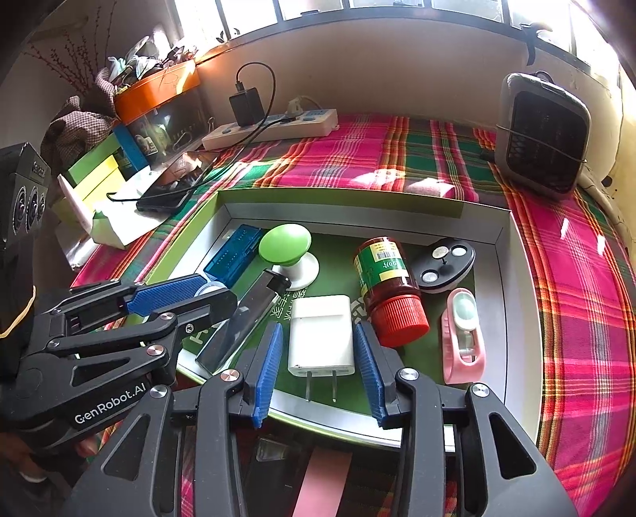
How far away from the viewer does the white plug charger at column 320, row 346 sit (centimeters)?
That's 11.3 centimeters.
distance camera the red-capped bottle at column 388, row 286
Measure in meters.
About 0.117 meters.
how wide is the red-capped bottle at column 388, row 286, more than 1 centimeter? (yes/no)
Yes.
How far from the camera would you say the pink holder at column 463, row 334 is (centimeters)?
Its depth is about 10.3 centimeters.
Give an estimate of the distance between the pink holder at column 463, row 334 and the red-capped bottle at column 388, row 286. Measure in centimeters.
Around 4.7 centimeters.
